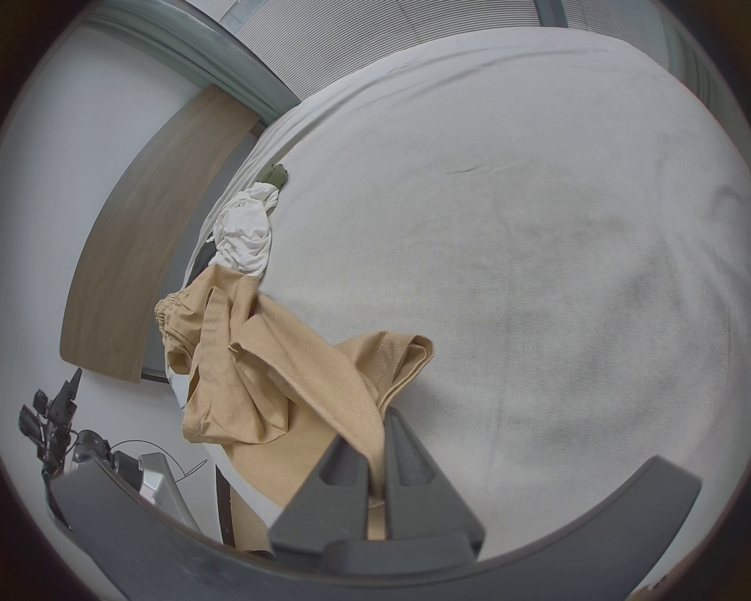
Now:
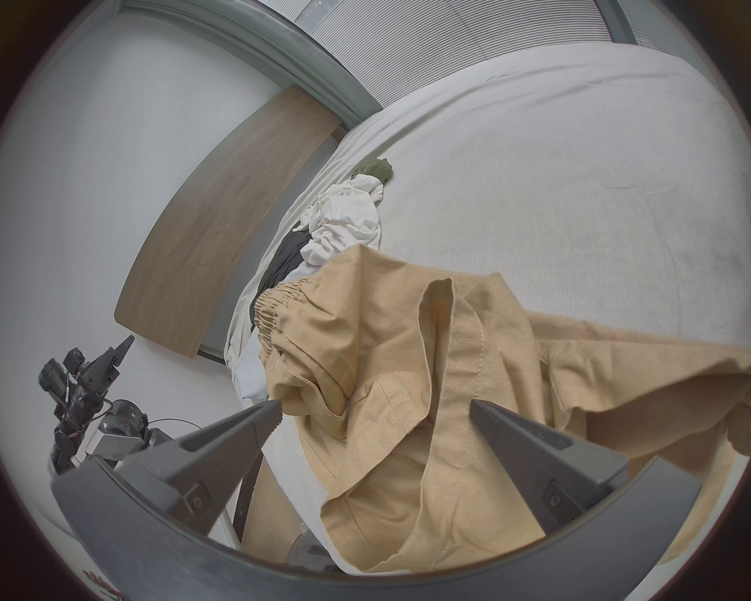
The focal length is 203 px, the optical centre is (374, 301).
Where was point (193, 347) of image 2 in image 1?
[136, 371]
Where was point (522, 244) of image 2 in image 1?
[363, 240]
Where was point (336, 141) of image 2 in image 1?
[255, 138]
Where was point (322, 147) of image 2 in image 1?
[240, 146]
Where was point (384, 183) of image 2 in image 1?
[279, 189]
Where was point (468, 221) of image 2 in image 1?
[329, 223]
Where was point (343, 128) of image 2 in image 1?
[262, 124]
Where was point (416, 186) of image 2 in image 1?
[300, 191]
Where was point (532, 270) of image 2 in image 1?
[366, 263]
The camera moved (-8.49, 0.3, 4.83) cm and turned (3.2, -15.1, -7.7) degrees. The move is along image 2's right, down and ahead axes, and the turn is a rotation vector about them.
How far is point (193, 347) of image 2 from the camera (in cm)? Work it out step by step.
Same point in image 1: (136, 371)
Lens distortion: too large to triangulate
Depth by eye ≈ 63.7 cm
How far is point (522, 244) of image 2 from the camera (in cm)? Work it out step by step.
Same point in image 1: (363, 240)
Lens distortion: too large to triangulate
Depth by eye ≈ 15.7 cm
